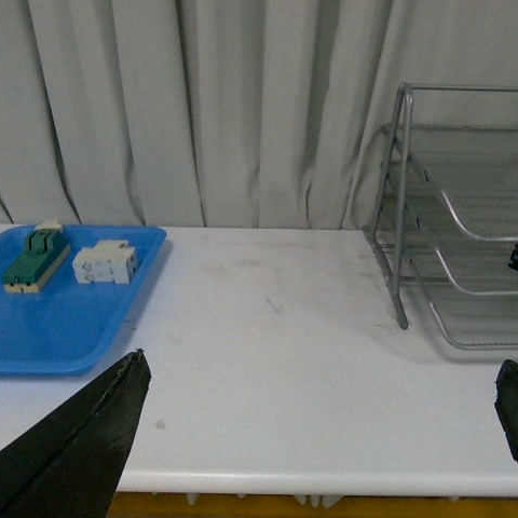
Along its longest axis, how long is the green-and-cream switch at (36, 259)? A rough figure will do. 12 centimeters
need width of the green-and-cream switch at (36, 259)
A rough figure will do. 5 centimeters
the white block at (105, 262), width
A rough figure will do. 8 centimeters
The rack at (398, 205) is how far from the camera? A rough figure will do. 53 centimeters
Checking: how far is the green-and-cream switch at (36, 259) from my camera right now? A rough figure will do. 59 centimeters
